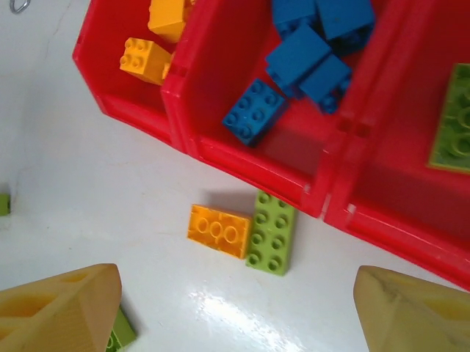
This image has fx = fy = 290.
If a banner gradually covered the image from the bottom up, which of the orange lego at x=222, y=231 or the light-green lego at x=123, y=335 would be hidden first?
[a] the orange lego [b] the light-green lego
[b] the light-green lego

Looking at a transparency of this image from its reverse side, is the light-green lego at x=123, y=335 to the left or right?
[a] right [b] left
[a] right

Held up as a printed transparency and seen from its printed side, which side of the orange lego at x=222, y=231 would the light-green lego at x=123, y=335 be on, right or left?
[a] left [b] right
[a] left

